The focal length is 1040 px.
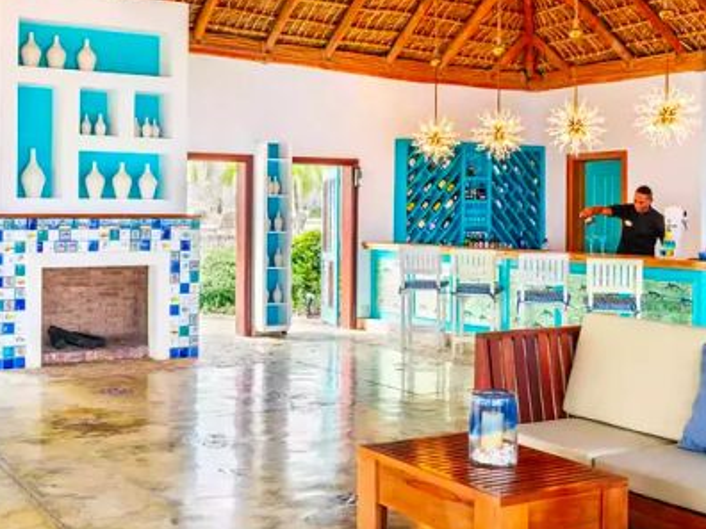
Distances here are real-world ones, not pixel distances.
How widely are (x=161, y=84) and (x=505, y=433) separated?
602 cm

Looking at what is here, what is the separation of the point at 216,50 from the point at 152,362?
3384mm

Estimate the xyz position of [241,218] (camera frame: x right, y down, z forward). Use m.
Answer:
(-1.15, -0.48, 10.66)

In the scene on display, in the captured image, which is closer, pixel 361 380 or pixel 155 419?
pixel 155 419

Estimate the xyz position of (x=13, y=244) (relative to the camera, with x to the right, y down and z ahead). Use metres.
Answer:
(-2.72, -0.16, 8.22)

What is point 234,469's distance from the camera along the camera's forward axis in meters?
5.18

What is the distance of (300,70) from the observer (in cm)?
1094

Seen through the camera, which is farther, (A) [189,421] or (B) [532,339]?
(A) [189,421]

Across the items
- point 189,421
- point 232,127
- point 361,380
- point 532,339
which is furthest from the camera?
point 232,127

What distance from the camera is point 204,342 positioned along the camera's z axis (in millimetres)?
10082

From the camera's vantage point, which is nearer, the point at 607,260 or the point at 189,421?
the point at 189,421

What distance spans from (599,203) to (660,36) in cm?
202

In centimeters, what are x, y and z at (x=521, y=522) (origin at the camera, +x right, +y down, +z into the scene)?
(56, 86, 348)

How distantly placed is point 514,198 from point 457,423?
6317 millimetres

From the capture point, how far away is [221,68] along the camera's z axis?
1045 cm

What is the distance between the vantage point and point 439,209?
39.2 ft

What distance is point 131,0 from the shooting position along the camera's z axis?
8.83 m

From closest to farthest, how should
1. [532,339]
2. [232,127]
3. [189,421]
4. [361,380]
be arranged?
[532,339], [189,421], [361,380], [232,127]

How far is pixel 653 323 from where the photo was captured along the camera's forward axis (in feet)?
15.2

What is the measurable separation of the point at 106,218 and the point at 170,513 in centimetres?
461

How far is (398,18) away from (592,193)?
3.10 meters

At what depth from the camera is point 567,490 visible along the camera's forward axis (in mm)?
3596

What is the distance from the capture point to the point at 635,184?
37.7 feet
